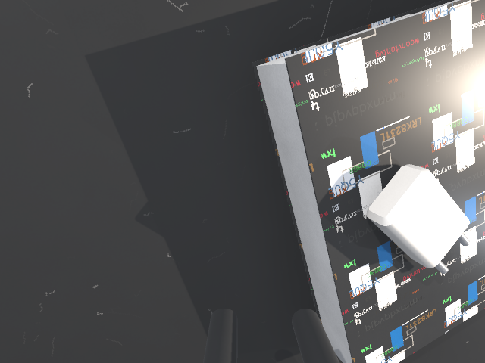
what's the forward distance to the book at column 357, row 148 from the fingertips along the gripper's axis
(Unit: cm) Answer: roughly 3.1 cm
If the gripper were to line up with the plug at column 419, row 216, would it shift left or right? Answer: right
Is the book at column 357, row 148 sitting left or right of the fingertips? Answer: right
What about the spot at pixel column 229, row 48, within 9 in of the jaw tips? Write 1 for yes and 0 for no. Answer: 1
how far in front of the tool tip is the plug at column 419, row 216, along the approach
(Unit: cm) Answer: roughly 2.9 cm
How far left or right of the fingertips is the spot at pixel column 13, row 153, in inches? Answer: left 4.0 in
